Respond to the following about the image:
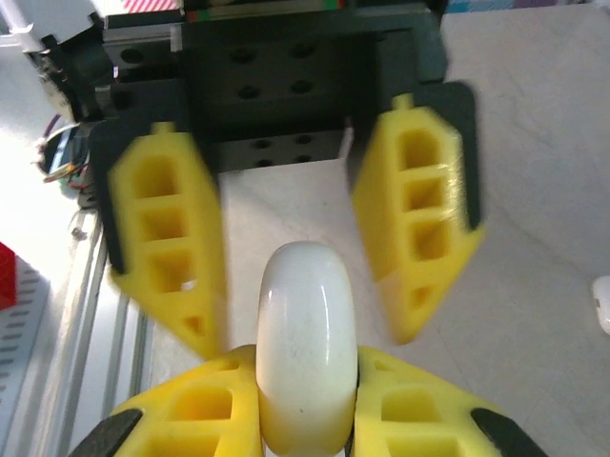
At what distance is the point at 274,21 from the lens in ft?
0.324

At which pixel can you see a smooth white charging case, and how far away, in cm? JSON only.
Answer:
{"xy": [305, 333], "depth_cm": 6.8}

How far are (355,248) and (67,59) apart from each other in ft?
1.048

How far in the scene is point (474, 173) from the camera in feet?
0.319

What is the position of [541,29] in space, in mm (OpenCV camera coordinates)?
(393, -328, 605)

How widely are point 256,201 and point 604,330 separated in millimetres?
350

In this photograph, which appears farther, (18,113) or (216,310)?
(18,113)

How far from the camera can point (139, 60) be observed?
10.5cm

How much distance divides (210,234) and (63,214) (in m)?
0.393

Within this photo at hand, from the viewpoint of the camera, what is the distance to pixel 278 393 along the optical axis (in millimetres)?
67

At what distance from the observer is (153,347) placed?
12.92 inches

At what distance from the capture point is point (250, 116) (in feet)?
0.411

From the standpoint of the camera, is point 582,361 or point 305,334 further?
point 582,361

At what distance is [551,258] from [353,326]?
0.384 metres

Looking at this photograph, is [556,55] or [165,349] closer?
[165,349]

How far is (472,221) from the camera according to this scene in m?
0.097

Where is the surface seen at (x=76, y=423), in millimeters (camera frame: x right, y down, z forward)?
(-178, 154, 294)

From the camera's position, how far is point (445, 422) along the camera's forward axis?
0.193 ft
